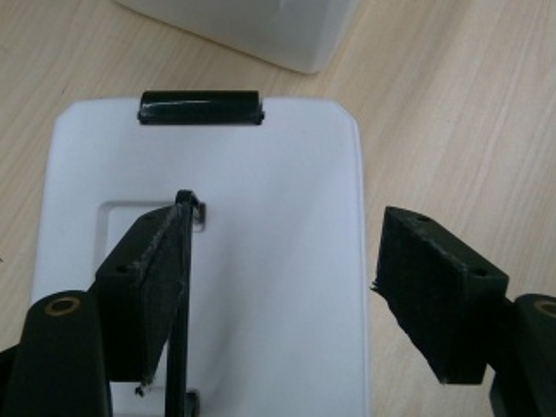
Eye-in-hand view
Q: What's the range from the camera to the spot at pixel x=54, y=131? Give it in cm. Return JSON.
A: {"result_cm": 20.3}
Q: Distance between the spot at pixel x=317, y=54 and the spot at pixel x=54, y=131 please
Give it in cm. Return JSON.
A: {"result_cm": 15.4}
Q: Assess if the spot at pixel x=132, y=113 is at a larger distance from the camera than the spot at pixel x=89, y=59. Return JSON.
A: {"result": false}
